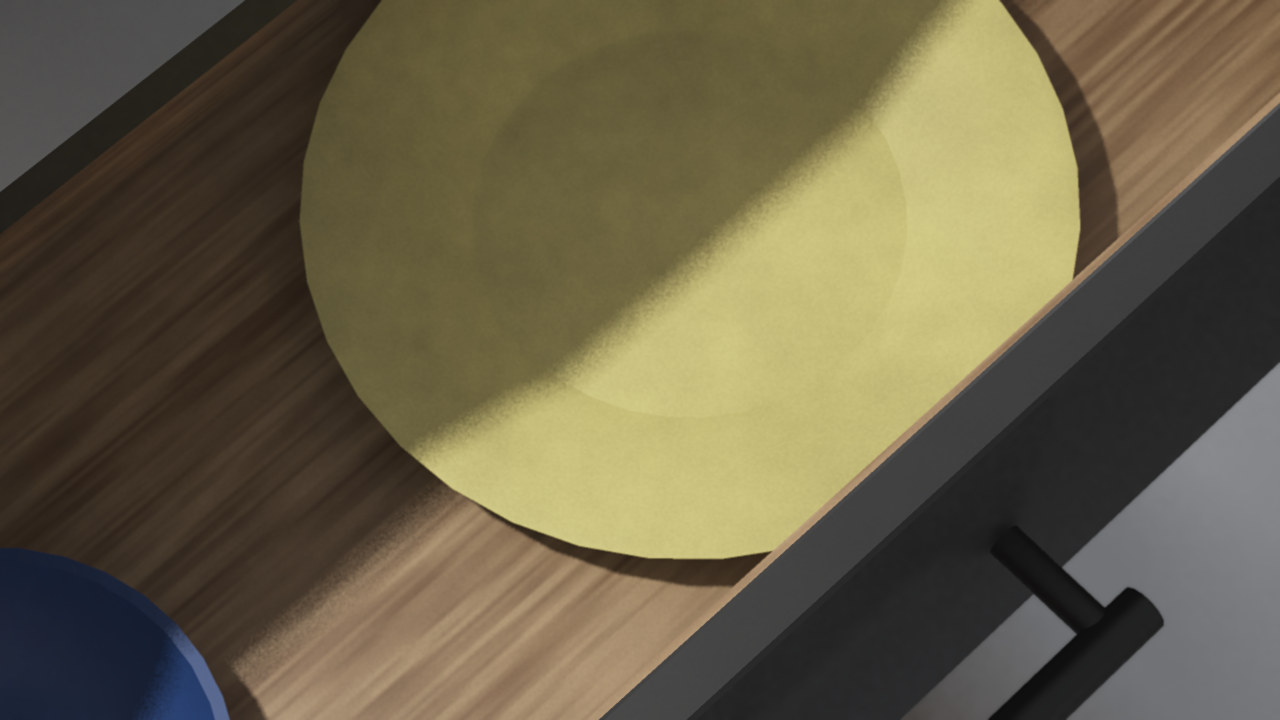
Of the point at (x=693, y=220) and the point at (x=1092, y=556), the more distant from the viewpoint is the point at (x=1092, y=556).
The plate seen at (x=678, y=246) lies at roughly 28.6 inches from the camera.
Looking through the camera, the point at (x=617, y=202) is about 28.8 inches away.
